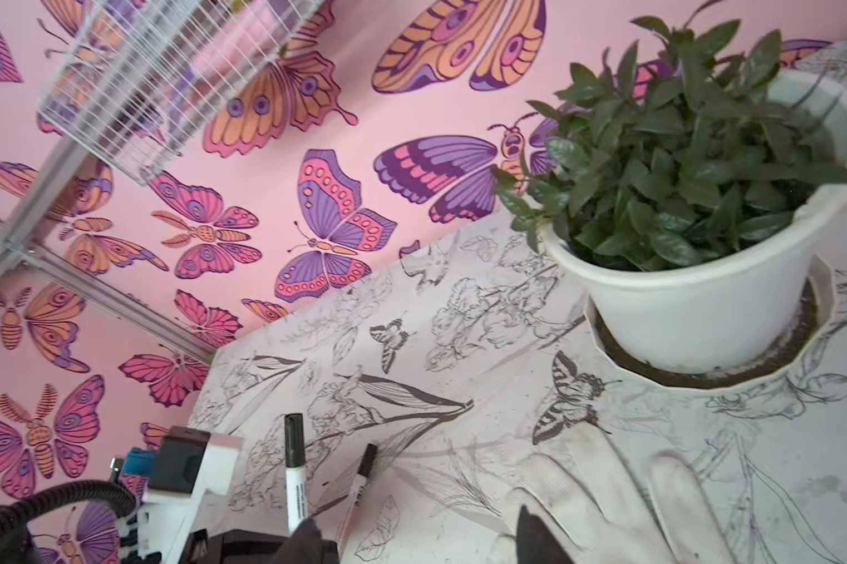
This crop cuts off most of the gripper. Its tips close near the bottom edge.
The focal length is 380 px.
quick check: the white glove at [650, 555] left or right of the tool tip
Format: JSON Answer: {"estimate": "right"}
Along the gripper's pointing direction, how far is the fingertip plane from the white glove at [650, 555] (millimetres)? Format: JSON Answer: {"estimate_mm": 102}
